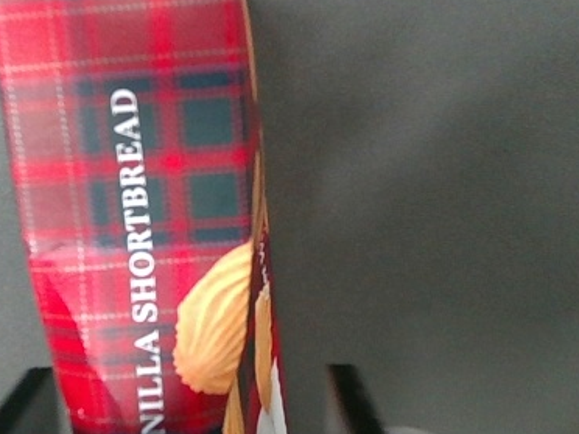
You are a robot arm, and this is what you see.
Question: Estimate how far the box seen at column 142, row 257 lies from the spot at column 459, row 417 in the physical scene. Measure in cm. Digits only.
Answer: 15.6

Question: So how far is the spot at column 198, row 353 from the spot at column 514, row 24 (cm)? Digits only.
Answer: 14.4

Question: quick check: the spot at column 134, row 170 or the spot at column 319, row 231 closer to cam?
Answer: spot at column 134, row 170

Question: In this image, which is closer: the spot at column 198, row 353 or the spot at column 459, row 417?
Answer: spot at column 198, row 353

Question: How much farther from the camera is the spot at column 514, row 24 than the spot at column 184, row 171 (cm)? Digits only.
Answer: 9.2

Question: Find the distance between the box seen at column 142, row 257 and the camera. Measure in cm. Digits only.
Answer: 9.7

